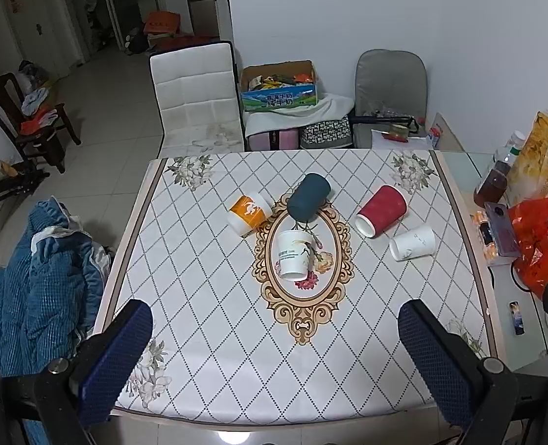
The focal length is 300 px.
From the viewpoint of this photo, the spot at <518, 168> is 25.4 inches away.
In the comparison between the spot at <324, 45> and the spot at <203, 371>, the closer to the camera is the spot at <203, 371>.
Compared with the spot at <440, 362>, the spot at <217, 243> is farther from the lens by 23.6 inches.
